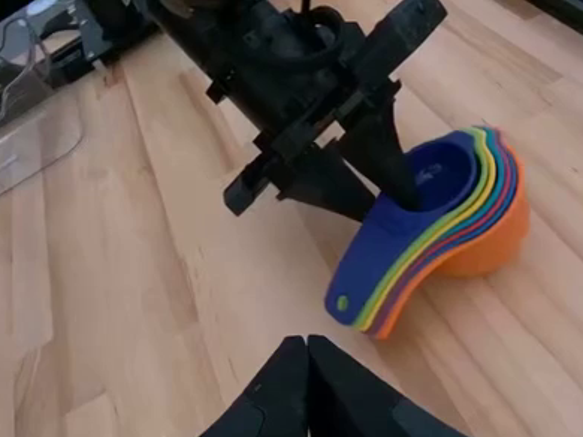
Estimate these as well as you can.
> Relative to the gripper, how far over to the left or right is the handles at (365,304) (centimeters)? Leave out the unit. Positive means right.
+5.0
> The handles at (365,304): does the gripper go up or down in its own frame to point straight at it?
down
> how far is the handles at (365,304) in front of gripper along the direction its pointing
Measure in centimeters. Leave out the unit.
17.1
